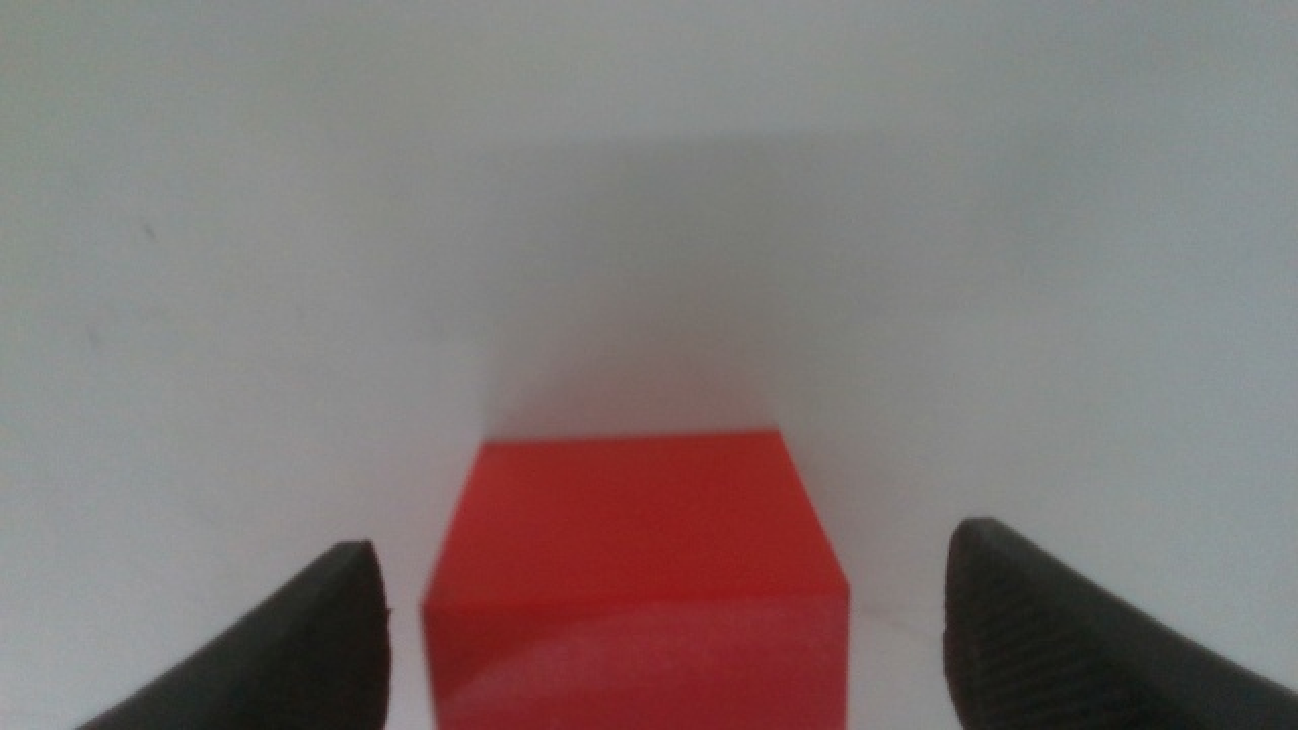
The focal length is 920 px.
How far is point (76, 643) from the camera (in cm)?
16.4
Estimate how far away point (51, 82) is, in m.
0.138
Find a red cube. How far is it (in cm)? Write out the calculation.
Pixel: (633, 572)
Opposite edges: (433, 578), (844, 578)
Apparent size = 844 - 433 = 411 px
Actual size ≈ 5.1 cm
Distance = focal length × actual size / apparent size = 920 × 5.1 / 411 = 11.4 cm
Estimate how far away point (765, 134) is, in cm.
14.3
